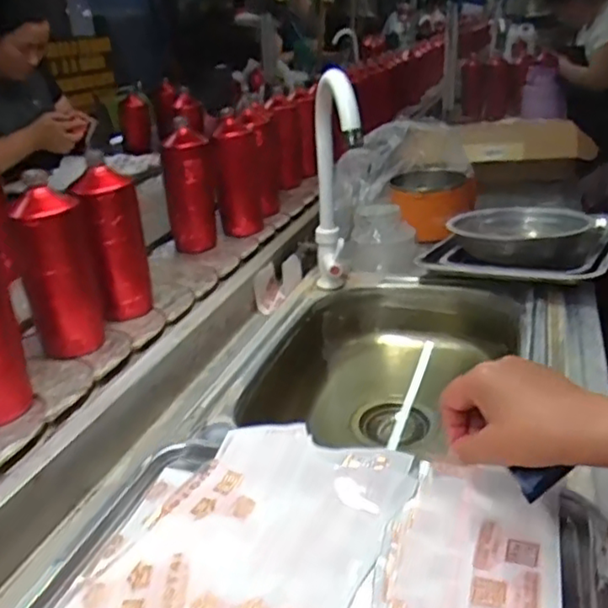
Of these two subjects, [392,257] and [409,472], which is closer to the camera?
[409,472]

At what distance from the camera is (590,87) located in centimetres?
258.4

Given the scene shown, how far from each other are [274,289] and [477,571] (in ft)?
2.045

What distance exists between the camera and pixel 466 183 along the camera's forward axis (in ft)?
3.502

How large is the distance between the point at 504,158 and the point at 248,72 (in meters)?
1.484

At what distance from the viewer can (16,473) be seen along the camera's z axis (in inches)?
21.68

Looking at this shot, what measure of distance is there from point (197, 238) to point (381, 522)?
26.65 inches

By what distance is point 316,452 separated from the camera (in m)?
0.559

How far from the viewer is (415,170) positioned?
1193 millimetres

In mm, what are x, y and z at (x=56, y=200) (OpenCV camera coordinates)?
(-278, -116, 709)

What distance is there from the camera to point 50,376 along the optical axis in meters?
0.721

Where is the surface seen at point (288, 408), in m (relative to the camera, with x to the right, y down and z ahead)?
(-0.025, 0.170, 1.029)

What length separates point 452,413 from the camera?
48.1 centimetres

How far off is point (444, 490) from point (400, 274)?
50.6 cm

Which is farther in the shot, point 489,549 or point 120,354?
point 120,354

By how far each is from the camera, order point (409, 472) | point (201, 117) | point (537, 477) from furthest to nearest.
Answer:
point (201, 117) → point (409, 472) → point (537, 477)

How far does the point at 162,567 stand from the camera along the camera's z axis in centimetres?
47.7

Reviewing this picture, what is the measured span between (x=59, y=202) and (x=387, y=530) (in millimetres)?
496

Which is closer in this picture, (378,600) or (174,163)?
(378,600)

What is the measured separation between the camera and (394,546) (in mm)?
481

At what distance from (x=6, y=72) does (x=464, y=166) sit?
1.329 metres

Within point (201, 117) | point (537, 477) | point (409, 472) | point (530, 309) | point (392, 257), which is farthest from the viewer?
point (201, 117)

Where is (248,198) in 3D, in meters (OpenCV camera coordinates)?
(-0.100, -0.192, 1.151)
